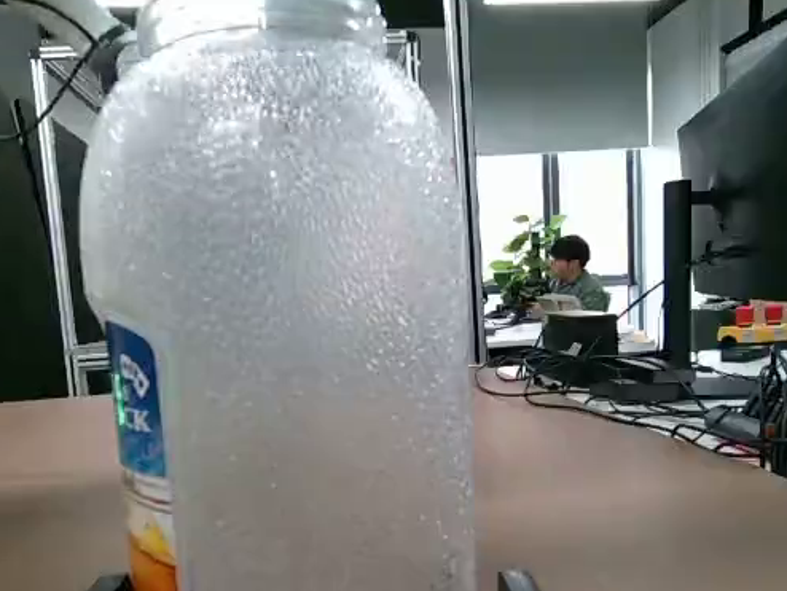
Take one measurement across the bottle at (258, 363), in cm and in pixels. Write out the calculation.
True size: about 6.9 cm
Endpoints: (113, 368), (466, 356)
Size in pixels = sqrt((466 - 113)^2 + (368 - 356)^2) = 353 px
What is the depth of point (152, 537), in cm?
11.8
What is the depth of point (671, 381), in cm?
88.7
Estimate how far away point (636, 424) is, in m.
0.742
